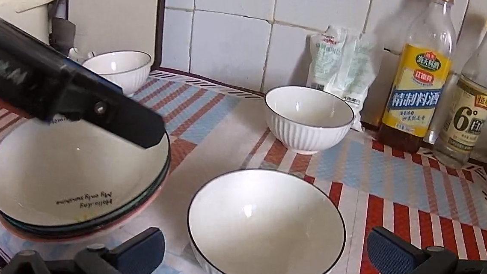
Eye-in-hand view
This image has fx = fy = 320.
Reply with right or left: which side of the white plate at (63,172) is the striped cloth at (424,201) on in the image? -> right
Could you work out how the striped cloth at (424,201) must move to reach the small bowl at (303,126), in terms of the camera's left/right, up/down and forward/back? -> left: 161 millimetres, then up: 92 millimetres, then back: 10 millimetres
The small bowl at (303,126) doesn't move. Which direction in the frame, up or down, does the white plate at (63,172) have to travel to reach it? -> up
Is the small bowl at (303,126) thinner than 70 millimetres in width? -> nope
